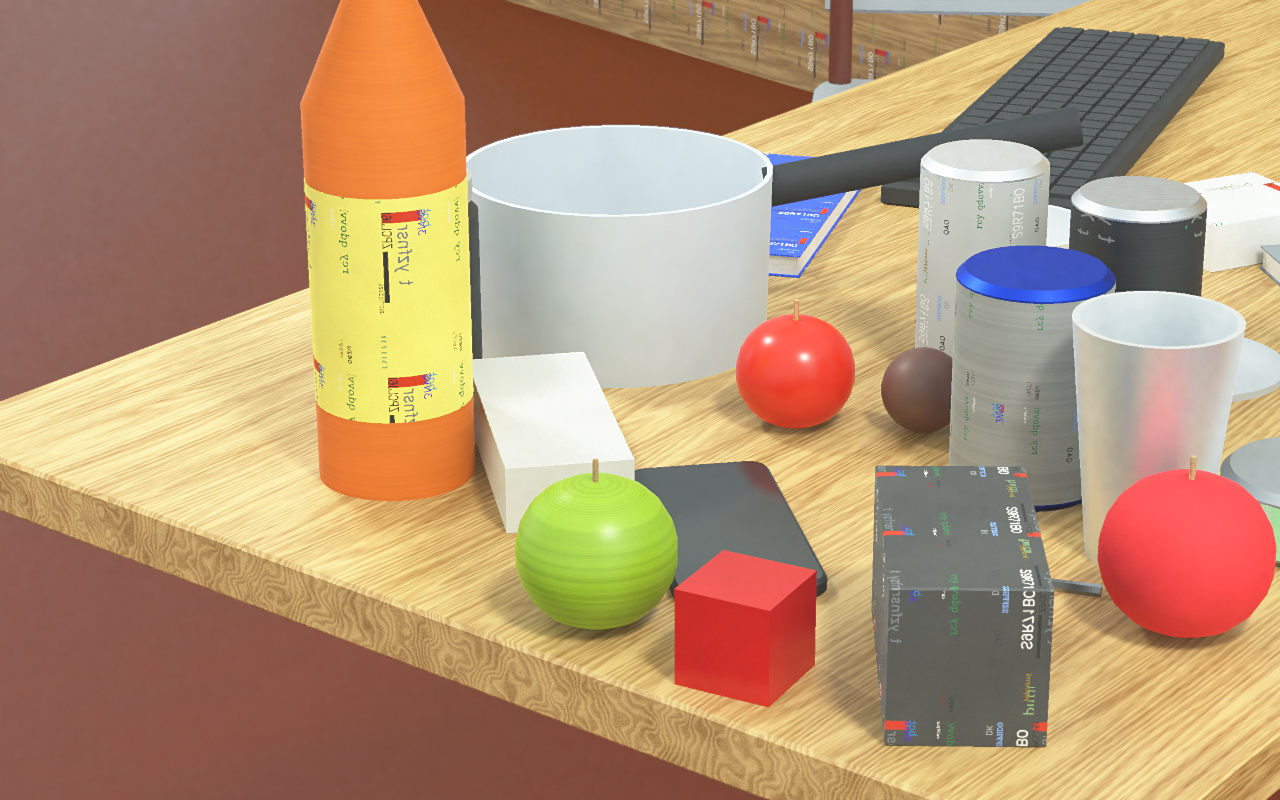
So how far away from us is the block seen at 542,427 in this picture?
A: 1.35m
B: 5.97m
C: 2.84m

A

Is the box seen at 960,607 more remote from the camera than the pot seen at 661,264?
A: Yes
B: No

B

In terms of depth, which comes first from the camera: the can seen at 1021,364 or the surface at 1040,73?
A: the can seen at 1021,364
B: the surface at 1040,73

A

